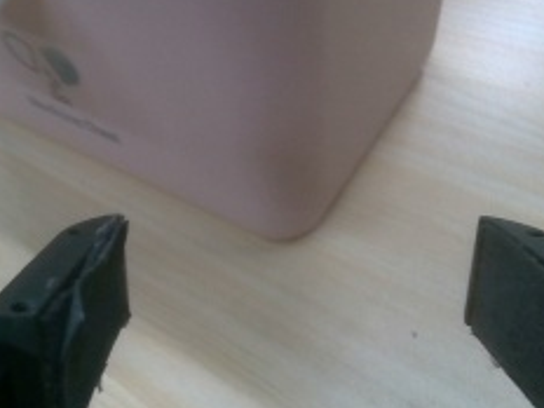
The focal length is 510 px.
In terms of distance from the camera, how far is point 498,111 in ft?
0.78

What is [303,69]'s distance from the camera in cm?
14.5

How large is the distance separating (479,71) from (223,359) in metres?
0.18

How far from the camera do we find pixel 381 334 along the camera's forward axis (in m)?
0.18

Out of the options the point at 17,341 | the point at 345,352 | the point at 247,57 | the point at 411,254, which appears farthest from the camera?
the point at 411,254

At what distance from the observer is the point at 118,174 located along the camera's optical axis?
24.0 centimetres

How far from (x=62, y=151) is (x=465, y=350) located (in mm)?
204

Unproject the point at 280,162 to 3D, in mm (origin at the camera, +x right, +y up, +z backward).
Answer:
(3, 14, -172)

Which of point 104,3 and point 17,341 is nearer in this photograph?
point 17,341

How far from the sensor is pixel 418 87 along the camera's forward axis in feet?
0.83

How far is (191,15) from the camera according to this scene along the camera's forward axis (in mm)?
134

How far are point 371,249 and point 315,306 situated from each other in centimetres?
3.3

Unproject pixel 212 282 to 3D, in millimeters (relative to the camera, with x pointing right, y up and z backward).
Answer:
(-24, -31, -199)

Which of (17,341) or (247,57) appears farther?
(247,57)

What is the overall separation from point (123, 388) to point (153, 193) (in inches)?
3.46

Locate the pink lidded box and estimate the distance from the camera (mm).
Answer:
(223, 59), 142 mm

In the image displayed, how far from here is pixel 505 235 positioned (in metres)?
0.09

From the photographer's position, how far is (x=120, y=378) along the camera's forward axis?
0.18 meters
